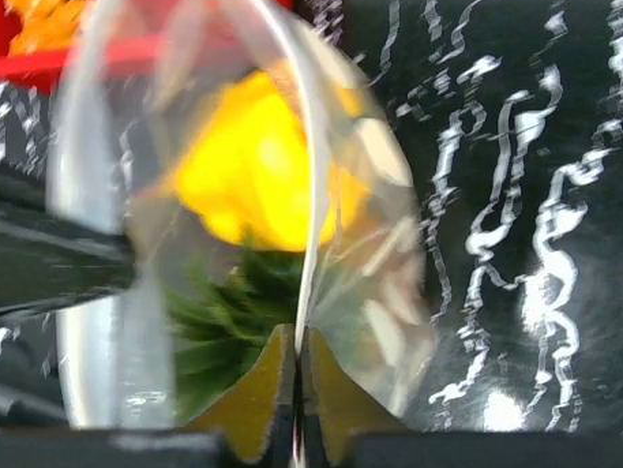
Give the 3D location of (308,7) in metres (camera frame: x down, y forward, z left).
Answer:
(-0.160, 0.388, 0.002)

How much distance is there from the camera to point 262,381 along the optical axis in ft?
0.33

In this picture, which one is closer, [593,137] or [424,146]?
[593,137]

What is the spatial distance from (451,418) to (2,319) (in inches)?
11.72

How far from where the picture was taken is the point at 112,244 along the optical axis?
11.7 cm

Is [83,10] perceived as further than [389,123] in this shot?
Yes

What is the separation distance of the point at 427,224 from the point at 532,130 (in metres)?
0.09

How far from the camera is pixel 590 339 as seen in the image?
319 mm

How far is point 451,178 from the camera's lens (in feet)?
1.15

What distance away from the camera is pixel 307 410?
0.09 meters

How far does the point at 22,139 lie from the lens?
0.48 meters

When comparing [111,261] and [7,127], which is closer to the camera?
[111,261]

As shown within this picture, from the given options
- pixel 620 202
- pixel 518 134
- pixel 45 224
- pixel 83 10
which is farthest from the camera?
pixel 83 10

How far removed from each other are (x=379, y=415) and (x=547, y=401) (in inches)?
11.30

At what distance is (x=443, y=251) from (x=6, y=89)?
41.6 cm

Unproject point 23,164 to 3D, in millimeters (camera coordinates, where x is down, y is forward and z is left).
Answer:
(-63, 480, 260)

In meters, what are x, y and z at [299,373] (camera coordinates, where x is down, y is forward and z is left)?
(0.029, 0.109, 0.003)

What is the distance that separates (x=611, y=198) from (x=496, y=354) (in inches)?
4.55

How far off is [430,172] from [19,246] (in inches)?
11.31

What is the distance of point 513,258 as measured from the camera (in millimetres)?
336

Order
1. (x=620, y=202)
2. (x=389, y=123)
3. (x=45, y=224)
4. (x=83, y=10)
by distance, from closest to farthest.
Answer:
(x=45, y=224)
(x=620, y=202)
(x=389, y=123)
(x=83, y=10)

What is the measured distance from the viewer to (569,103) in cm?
32.8

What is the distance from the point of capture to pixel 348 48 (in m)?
0.38
